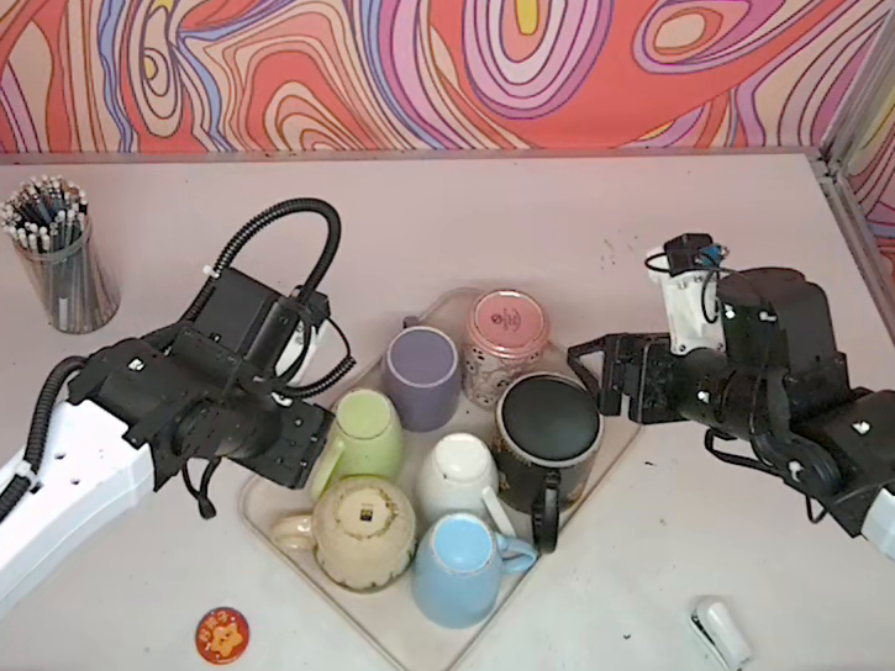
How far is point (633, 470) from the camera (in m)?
0.943
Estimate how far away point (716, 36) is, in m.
1.141
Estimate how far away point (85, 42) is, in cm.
112.9
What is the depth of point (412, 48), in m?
1.146
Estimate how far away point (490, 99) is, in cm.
120.8
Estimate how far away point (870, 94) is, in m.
1.175
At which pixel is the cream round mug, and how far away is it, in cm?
(361, 532), 80.5 cm
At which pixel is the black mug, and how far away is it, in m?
(545, 452), 0.826 m
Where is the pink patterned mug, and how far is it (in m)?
(505, 329), 0.919 m
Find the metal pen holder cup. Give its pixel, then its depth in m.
(75, 290), 1.008 m
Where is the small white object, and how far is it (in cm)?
(711, 617), 81.9 cm
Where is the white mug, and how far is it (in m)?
(458, 474), 0.822 m
